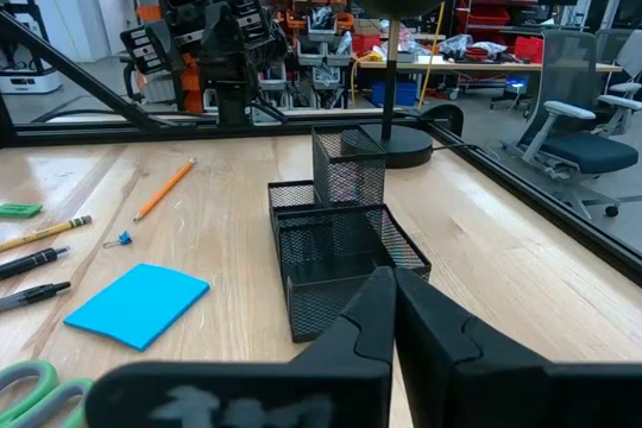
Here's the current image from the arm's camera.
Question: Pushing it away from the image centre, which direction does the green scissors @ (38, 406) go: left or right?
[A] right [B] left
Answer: [B]

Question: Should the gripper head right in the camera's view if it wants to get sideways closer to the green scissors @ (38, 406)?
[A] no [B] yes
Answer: [A]

